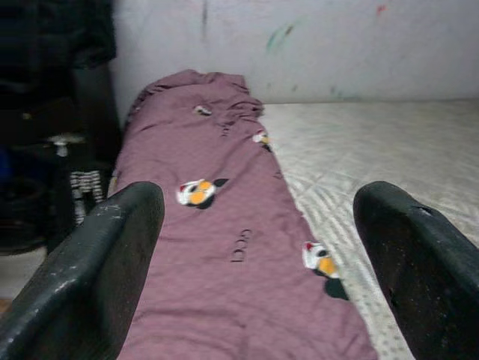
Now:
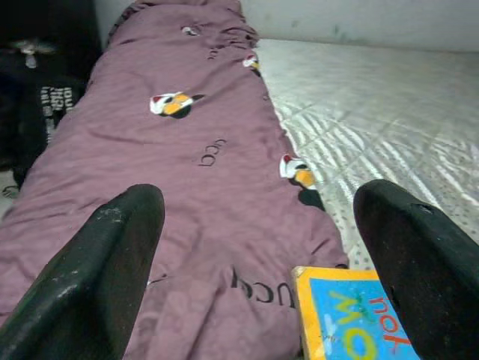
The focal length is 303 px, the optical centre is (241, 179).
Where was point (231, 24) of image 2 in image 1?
[238, 99]
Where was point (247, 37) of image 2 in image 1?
[253, 109]
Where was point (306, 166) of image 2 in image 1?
[326, 252]
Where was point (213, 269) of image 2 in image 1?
out of view
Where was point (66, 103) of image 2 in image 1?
[95, 184]
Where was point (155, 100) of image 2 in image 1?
[181, 190]
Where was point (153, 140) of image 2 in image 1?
[186, 236]
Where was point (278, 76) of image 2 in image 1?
[286, 146]
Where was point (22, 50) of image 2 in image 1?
[55, 143]
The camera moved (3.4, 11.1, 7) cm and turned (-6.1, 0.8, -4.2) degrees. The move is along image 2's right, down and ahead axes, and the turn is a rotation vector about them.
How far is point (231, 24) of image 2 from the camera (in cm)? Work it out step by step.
Same point in image 1: (238, 99)
Lens distortion: small
With the camera's turn undone = (238, 99) rotated by (6.1, -0.8, 4.2) degrees = (241, 63)
Shift in y = 63 − 24 = 39 px
Pixels from centre = 63 − 179 = -116 px
Depth = (focal length × move down − pixels from centre × move ahead) / shift = (303 × 11.1 − (-116) × 7) / 39 = (3363.3 − (-812)) / 39 = 4175.3 / 39 = 107.1 cm
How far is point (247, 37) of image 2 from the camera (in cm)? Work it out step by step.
Same point in image 1: (253, 109)
Lens distortion: small
With the camera's turn undone = (253, 109) rotated by (6.1, -0.8, 4.2) degrees = (256, 75)
Shift in y = 75 − 37 = 38 px
Pixels from centre = 75 − 179 = -104 px
Depth = (focal length × move down − pixels from centre × move ahead) / shift = (303 × 11.1 − (-104) × 7) / 38 = (3363.3 − (-728)) / 38 = 4091.3 / 38 = 107.7 cm
